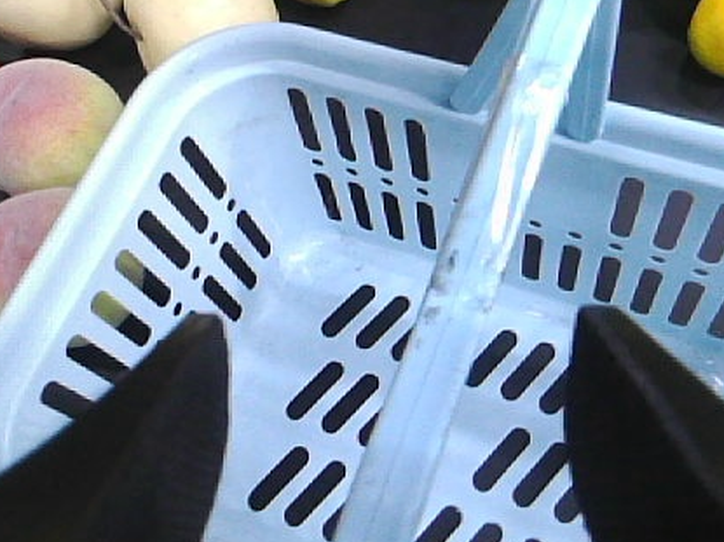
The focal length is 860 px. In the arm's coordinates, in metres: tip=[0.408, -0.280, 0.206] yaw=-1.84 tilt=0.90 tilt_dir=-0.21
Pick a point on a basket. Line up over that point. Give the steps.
Basket: pixel (276, 185)
Going straight down, the gripper lands at: (413, 437)
Gap right in the picture ≈ -0.070 m
Gap up in the picture ≈ 0.151 m
Picture right, in the arm's axes = (cos(yaw), sin(yaw)) = (cos(-1.84), sin(-1.84)) = (-0.266, -0.964)
Picture up, in the arm's axes = (-sin(yaw), cos(yaw)) = (0.964, -0.266)
Move = gap right × picture right + gap up × picture up = -0.070 × (-0.266, -0.964) + 0.151 × (0.964, -0.266) = (0.164, 0.027) m
Target = tip + move = (0.408, -0.280) + (0.164, 0.027) = (0.572, -0.253) m
Length of the move = √(0.164² + 0.027²) = 0.166 m
Lined up to begin with (within 0.02 m)? 0.166 ≥ 0.02, so no
